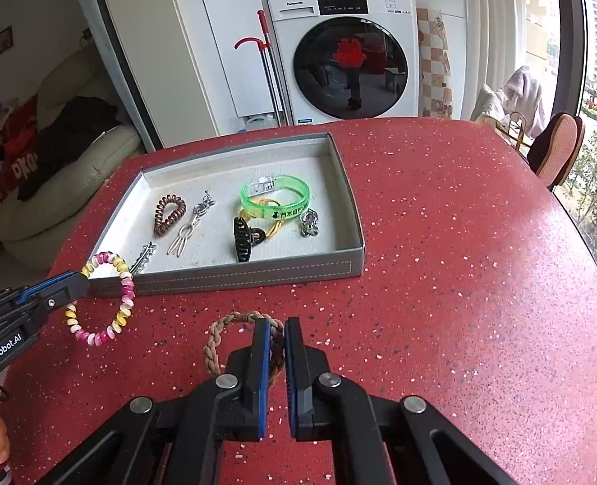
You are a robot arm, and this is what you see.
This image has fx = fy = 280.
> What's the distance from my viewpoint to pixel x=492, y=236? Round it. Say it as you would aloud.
twenty-four centimetres
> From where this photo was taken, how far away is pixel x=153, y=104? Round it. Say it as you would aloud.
eighty-eight centimetres
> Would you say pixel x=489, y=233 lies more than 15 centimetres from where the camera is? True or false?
true
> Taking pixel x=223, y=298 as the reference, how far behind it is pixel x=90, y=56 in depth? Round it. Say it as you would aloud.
sixty-nine centimetres
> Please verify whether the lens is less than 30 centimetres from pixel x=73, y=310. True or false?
true
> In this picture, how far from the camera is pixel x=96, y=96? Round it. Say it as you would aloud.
one hundred two centimetres
